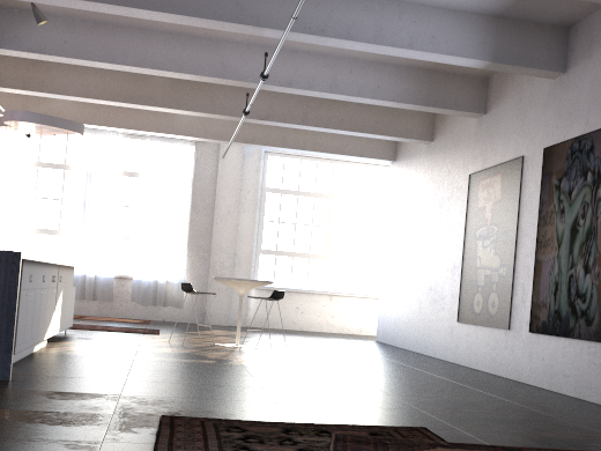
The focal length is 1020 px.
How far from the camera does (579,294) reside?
32.9 ft

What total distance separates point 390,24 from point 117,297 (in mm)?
12229

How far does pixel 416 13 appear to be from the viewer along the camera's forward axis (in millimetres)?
10900

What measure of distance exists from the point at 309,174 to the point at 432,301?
7.30 metres

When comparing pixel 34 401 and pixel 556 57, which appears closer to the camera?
pixel 34 401

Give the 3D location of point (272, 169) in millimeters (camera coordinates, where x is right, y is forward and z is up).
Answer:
(-582, 22414, 1194)

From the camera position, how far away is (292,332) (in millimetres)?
20888

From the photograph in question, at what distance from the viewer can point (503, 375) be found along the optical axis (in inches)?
478

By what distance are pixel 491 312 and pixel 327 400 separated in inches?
209

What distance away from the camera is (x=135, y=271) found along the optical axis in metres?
21.5

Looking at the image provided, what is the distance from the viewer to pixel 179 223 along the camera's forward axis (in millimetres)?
21785

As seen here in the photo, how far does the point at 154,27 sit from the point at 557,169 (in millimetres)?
5459

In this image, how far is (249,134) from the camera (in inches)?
761

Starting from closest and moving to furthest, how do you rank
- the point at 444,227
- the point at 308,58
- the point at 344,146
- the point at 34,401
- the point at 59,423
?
1. the point at 59,423
2. the point at 34,401
3. the point at 308,58
4. the point at 444,227
5. the point at 344,146

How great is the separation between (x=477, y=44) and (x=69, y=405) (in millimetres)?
6231

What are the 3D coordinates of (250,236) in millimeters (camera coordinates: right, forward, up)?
(-1034, 21990, -239)

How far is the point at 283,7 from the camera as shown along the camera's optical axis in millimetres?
10718

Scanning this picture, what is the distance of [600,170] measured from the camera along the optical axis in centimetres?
984

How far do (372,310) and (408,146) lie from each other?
16.5ft

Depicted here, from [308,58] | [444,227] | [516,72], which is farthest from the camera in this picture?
[444,227]

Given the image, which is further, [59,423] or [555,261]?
[555,261]

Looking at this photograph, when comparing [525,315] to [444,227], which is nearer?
[525,315]

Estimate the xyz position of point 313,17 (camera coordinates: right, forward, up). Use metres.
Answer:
(0.15, 10.75, 2.12)
